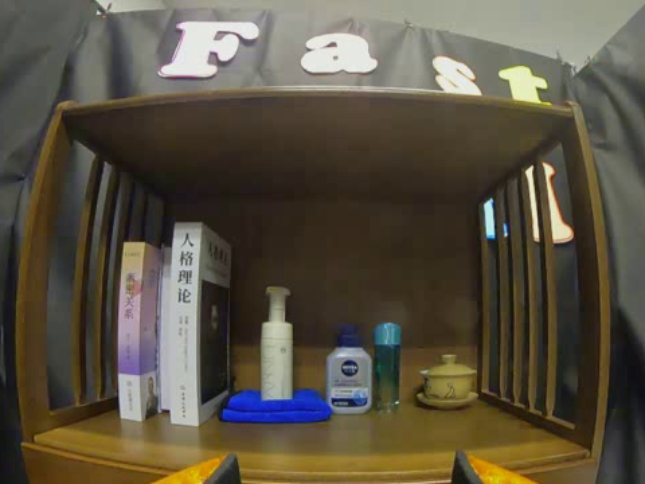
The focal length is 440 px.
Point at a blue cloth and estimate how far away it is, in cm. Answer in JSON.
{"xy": [243, 412], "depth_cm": 49.5}
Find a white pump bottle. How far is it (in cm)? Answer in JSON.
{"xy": [278, 331], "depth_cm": 58.0}
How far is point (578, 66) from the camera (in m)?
1.555
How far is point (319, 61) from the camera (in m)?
1.227
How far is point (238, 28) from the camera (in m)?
1.195
